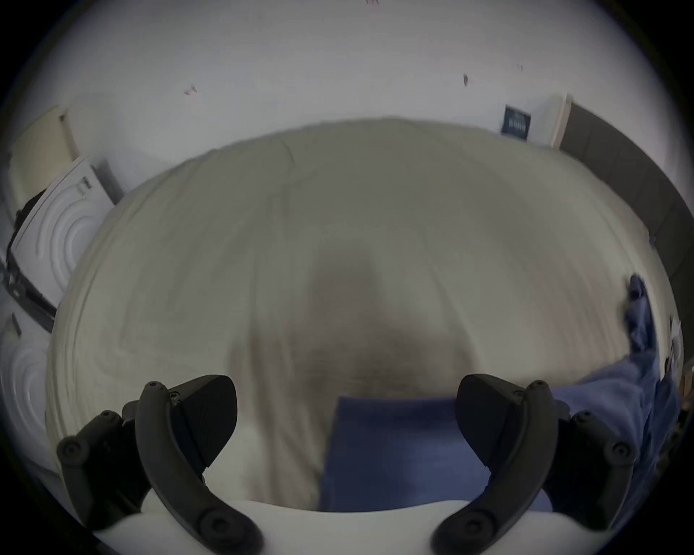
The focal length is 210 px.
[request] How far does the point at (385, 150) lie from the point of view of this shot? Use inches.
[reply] 11.4 in
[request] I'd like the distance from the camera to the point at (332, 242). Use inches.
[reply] 6.6 in
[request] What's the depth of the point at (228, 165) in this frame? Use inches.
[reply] 11.9 in
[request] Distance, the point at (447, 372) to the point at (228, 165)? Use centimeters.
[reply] 43.1 cm
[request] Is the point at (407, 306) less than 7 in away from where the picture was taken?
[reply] Yes
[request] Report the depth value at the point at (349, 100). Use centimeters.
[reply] 51.3 cm
